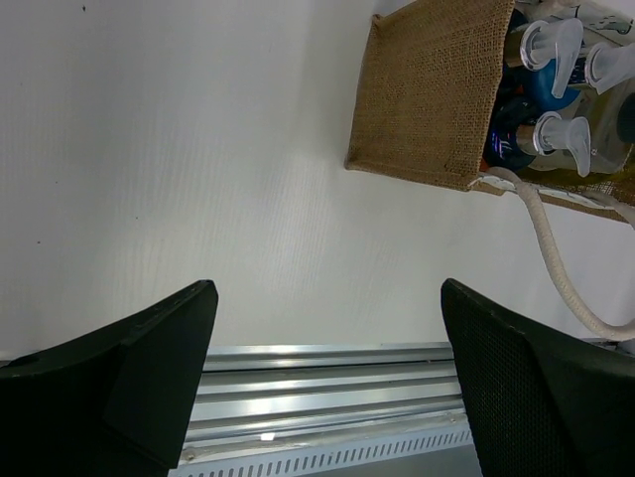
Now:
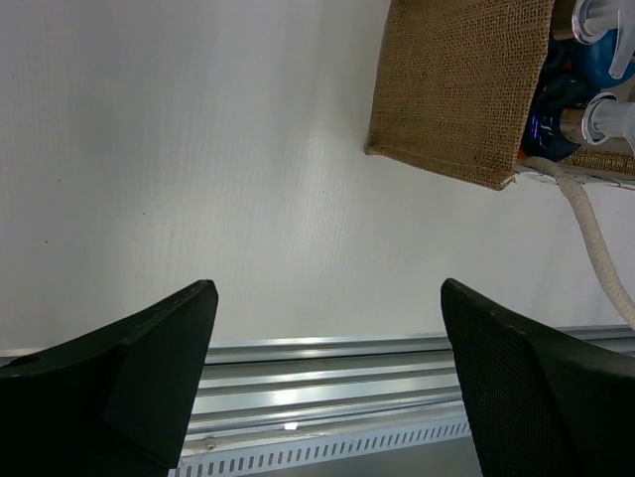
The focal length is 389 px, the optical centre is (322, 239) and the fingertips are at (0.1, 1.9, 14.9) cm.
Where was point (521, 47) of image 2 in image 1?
[480, 71]
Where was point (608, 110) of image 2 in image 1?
[554, 126]
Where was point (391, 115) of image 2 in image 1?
[369, 133]
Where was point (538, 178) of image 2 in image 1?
[499, 183]
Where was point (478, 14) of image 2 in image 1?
[445, 44]
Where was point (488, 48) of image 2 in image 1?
[454, 72]
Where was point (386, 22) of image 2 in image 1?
[365, 52]
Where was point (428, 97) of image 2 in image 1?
[402, 116]
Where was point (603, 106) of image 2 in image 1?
[550, 123]
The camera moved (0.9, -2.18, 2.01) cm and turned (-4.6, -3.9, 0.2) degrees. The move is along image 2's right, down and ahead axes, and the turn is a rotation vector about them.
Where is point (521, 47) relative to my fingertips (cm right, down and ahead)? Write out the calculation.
Same point in image 1: (480, 71)
Lens distortion: small
Without the rotation = (480, 71) rotated by (4.6, 3.9, -0.2) degrees = (518, 26)
Shift in y = 26 - 47 = -21 px
Pixels from centre = 26 - 239 = -213 px
Depth = (focal length * move down - pixels from centre * move ahead) / shift = (389 * (-2.18) - (-213) * 2.01) / (-21) = (-848.02 - (-428.13)) / (-21) = -419.89 / (-21) = 20.0 cm
Right of the camera: about 10.4 cm
Down from the camera: about -10.0 cm
From the fingertips = (right, down, depth) - fingertips = (10.4, -10.0, 20.0) - (0.1, 1.9, 14.9) = (10.3, -11.9, 5.1) cm
Between the fingers? no
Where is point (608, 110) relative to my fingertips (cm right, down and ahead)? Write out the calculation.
Same point in image 1: (554, 126)
Lens distortion: small
Without the rotation = (554, 126) rotated by (4.6, 3.9, -0.2) degrees = (598, 84)
Shift in y = 84 - 110 = -26 px
Pixels from centre = 84 - 239 = -155 px
Depth = (focal length * move down - pixels from centre * move ahead) / shift = (389 * (-2.18) - (-155) * 2.01) / (-26) = (-848.02 - (-311.55)) / (-26) = -536.47 / (-26) = 20.6 cm
Right of the camera: about 15.4 cm
Down from the camera: about -6.9 cm
From the fingertips = (right, down, depth) - fingertips = (15.4, -6.9, 20.6) - (0.1, 1.9, 14.9) = (15.3, -8.8, 5.7) cm
Between the fingers? no
